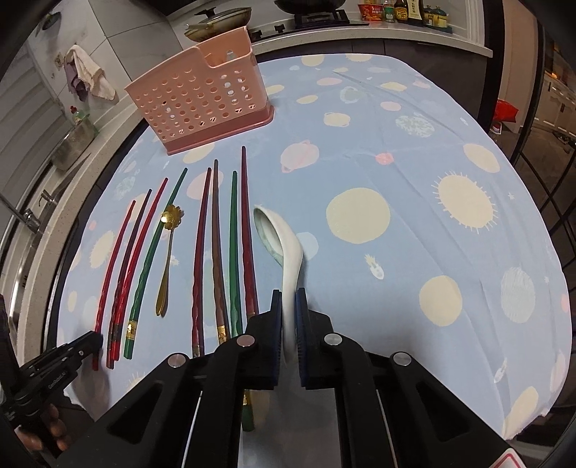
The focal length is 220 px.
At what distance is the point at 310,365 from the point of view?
0.206 feet

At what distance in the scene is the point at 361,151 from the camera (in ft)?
0.675

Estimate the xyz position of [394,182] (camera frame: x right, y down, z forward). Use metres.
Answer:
(0.092, -0.052, 0.177)

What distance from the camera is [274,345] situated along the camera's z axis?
0.072 meters

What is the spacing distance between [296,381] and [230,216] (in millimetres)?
148

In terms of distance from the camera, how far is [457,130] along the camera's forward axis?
0.198 metres

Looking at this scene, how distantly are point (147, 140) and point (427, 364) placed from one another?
57.7 cm

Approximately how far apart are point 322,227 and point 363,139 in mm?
121

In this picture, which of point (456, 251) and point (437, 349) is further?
point (456, 251)

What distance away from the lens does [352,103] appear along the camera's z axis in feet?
0.852

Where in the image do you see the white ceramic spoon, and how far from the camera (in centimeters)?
(277, 238), 15.9 centimeters

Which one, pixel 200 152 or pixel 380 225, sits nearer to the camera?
pixel 380 225

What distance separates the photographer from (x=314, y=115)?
0.260 m

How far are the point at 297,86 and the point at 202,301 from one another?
0.378m

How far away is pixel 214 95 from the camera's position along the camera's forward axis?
0.231 meters

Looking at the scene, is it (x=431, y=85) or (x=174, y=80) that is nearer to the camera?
(x=174, y=80)

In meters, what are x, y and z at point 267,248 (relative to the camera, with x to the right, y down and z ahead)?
(-0.017, 0.005, 0.169)

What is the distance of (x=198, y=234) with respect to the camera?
199 millimetres
